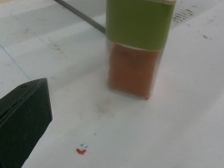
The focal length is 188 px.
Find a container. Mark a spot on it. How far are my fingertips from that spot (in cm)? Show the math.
Where the fingertips would meet: pixel (136, 84), depth ~ 11.4 cm
Container: pixel (138, 33), depth ~ 16.7 cm
Ahead = object depth - fingertip depth = 16.7 - 11.4 = 5.3 cm
Right of the fingertips ~ 0.6 cm
Down from the fingertips ~ -4.2 cm
Total distance = sqrt(ahead**2 + right**2 + down**2) = sqrt(5.3**2 + 0.6**2 + (-4.2)**2) = 6.8 cm
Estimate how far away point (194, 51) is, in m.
0.31
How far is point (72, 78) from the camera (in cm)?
24.5
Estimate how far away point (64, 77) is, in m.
0.24
